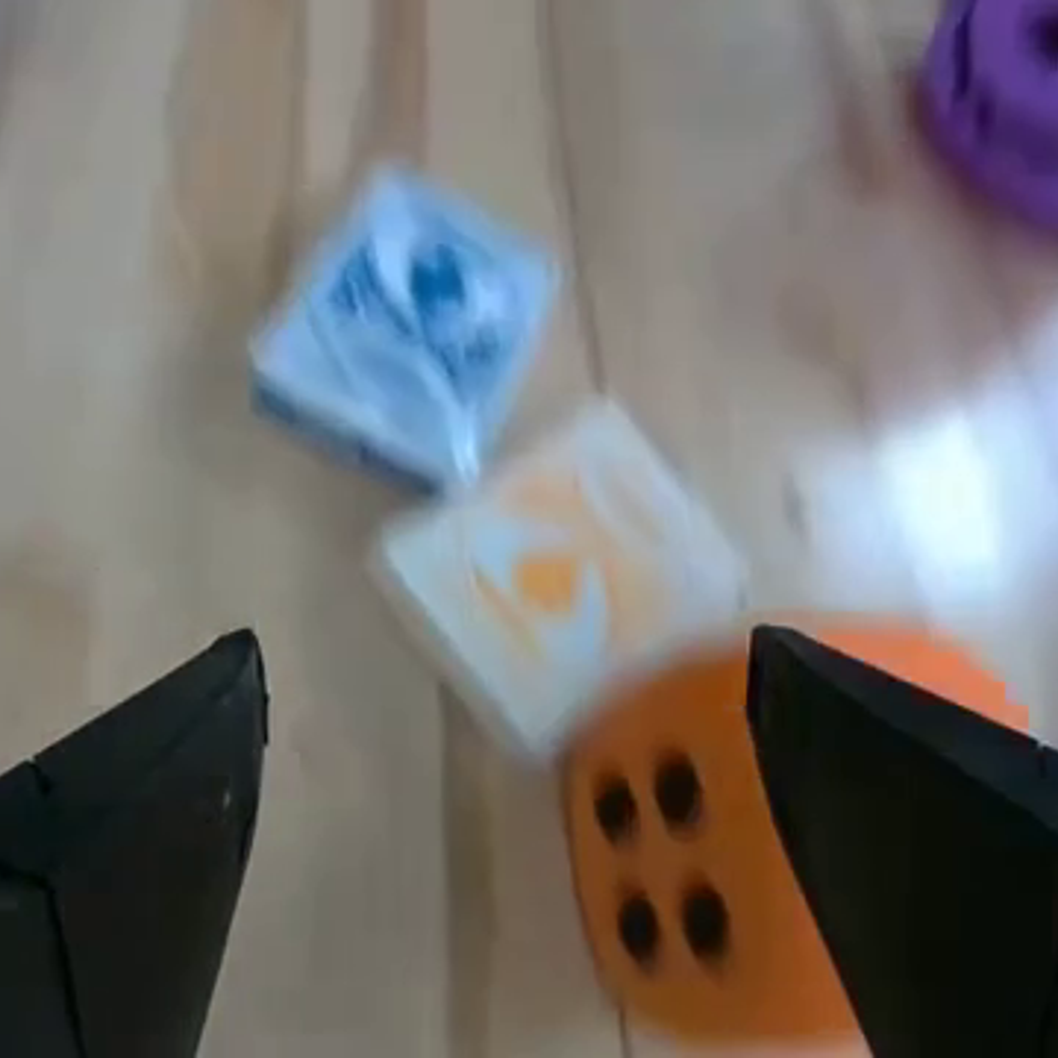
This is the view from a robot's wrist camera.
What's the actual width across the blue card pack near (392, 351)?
Approx. 0.069 m.
